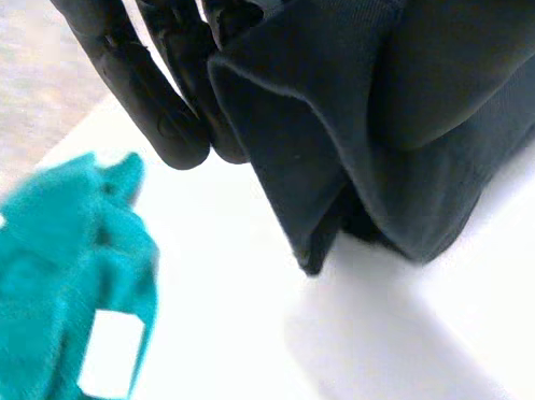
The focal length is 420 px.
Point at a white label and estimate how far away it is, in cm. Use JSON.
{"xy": [113, 352], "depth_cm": 26.6}
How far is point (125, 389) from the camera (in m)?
0.26
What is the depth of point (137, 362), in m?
0.27
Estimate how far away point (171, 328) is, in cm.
27.6
